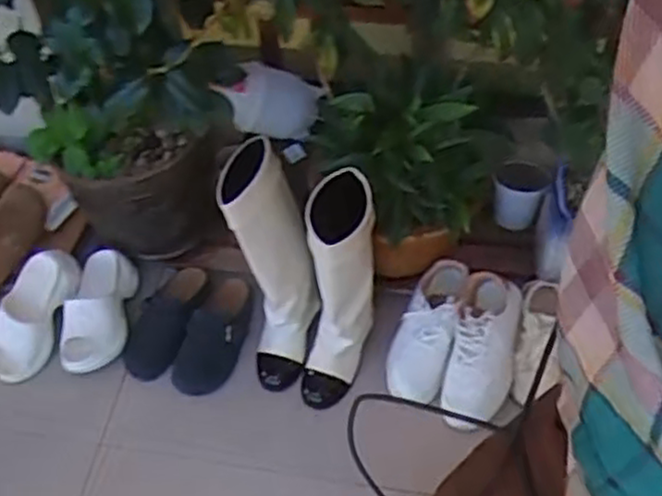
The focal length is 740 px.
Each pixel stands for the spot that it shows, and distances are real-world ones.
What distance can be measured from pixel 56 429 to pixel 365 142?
0.75 meters

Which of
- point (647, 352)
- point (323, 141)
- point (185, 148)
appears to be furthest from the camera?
point (185, 148)

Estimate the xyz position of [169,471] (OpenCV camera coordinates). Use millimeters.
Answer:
(-269, 373, 1227)

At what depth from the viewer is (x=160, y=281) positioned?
1443 millimetres

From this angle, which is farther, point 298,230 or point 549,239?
point 549,239

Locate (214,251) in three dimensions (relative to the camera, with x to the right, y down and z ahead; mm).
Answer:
(-231, 7, 1456)

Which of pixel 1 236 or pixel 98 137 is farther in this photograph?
pixel 1 236

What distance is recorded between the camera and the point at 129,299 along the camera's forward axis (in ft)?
4.61

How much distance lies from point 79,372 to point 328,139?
0.63m

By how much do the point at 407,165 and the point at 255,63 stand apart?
34.0 centimetres

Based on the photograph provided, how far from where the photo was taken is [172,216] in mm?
1376

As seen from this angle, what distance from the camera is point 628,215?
0.21 metres

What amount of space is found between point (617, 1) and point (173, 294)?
0.89m

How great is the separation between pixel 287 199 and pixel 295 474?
18.47 inches

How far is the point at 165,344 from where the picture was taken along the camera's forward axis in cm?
138.4

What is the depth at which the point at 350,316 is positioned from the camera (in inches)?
47.63

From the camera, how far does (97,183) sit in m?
1.25

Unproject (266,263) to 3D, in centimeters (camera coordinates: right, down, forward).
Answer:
(-10.3, 2.5, 118.1)

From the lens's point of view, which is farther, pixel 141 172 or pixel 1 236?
pixel 1 236

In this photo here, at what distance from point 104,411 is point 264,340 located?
32.1cm

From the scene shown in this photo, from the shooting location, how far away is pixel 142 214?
133.4 cm

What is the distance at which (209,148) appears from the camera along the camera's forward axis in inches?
52.40

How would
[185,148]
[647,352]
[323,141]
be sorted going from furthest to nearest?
1. [185,148]
2. [323,141]
3. [647,352]
